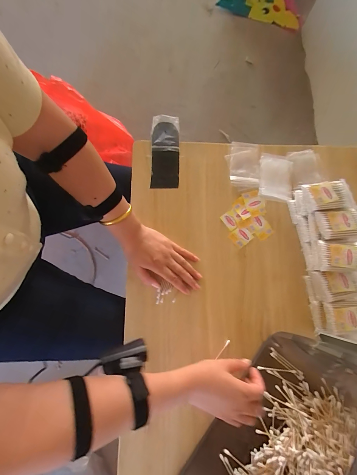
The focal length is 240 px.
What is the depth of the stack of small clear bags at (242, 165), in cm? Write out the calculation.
Endpoints: (243, 143), (243, 189)
Actual span ≈ 10.6 cm
Span in pixels = 189 − 143 = 46 px
Distance = focal length × actual span / span in pixels = 240 × 10.6 / 46 = 55.3 cm
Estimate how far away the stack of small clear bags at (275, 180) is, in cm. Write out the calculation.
Endpoints: (275, 155), (275, 200)
Actual span ≈ 10.2 cm
Span in pixels = 200 − 155 = 45 px
Distance = focal length × actual span / span in pixels = 240 × 10.2 / 45 = 54.4 cm
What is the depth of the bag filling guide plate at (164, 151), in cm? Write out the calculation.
Endpoints: (165, 115), (164, 188)
Actual span ≈ 17.1 cm
Span in pixels = √((165 − 164)² + (188 − 115)²) = 73 px
Distance = focal length × actual span / span in pixels = 240 × 17.1 / 73 = 56.2 cm
